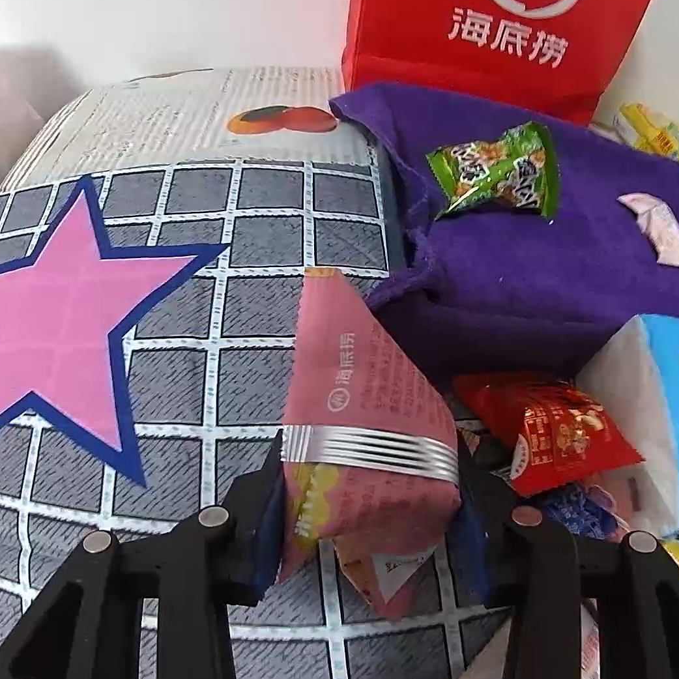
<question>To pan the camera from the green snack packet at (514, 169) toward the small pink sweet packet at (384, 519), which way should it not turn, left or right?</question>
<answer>Right</answer>
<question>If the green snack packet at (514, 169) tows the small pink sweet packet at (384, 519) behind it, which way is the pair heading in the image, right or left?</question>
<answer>Right</answer>
